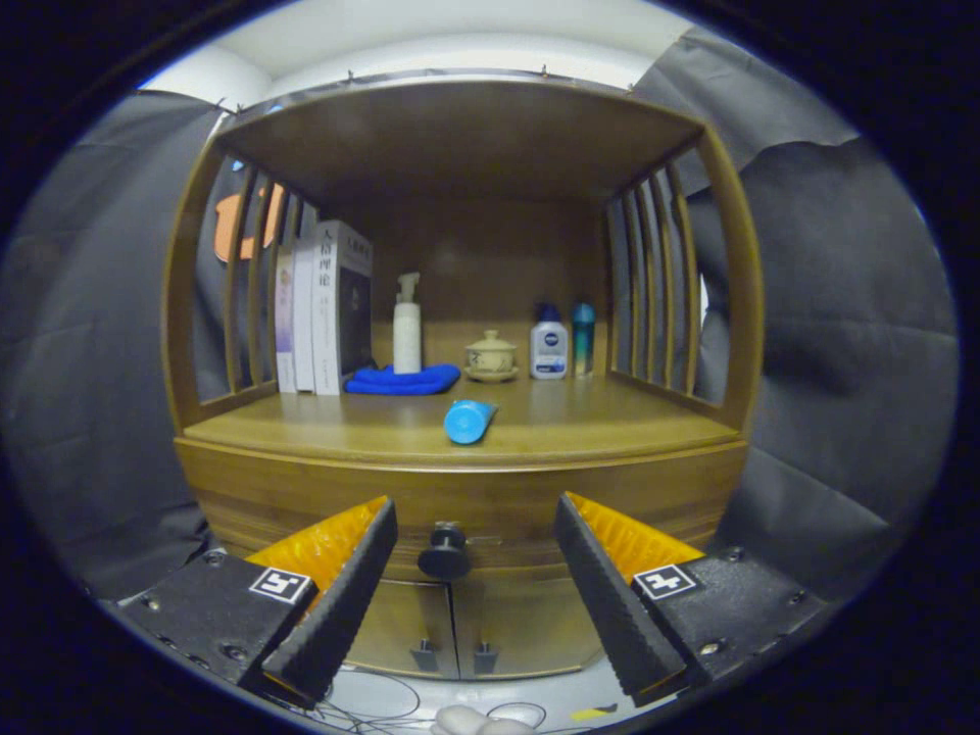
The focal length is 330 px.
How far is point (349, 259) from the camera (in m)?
0.484
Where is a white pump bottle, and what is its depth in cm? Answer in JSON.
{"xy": [406, 325], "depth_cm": 55.6}
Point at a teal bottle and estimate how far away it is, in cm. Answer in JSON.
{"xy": [582, 338], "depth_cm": 61.5}
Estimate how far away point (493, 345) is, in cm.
60.3
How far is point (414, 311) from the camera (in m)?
0.562
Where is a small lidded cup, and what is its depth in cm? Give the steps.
Location: (489, 356)
Opposite edges: (466, 355), (516, 355)
Size in the image = 516 − 466 = 50 px
Physical size ≈ 9.3 cm
Distance = focal length × physical size ÷ size in the image = 330 × 9.3 ÷ 50 = 61.4 cm
